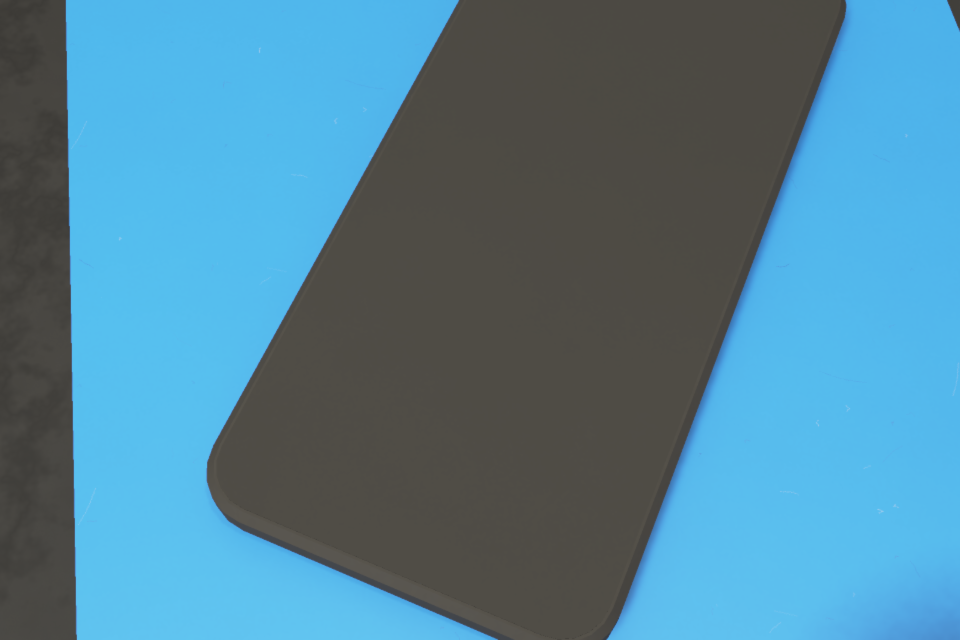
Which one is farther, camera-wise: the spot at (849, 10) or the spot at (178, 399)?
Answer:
Between the spot at (178, 399) and the spot at (849, 10), the one that lies farther from the camera is the spot at (849, 10).
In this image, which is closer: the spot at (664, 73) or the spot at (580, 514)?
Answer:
Out of the spot at (664, 73) and the spot at (580, 514), closest to the camera is the spot at (580, 514).
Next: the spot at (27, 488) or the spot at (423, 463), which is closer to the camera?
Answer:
Between the spot at (27, 488) and the spot at (423, 463), the one that comes first in depth is the spot at (423, 463).
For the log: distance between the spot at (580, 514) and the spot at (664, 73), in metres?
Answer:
Going straight from the spot at (580, 514) to the spot at (664, 73) covers 0.093 m.
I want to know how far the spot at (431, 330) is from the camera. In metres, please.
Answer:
In camera coordinates, the spot at (431, 330) has a depth of 0.227 m.
